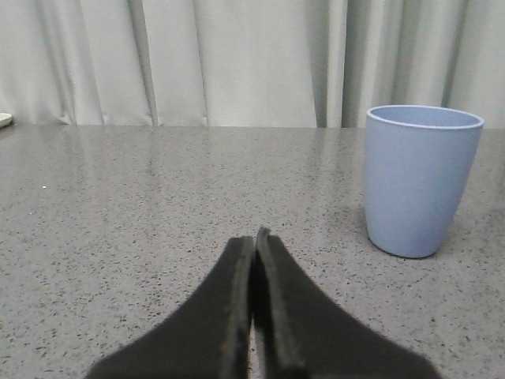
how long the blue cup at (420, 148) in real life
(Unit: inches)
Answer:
~4.8 inches
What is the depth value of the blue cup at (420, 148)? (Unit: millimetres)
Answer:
~256 millimetres
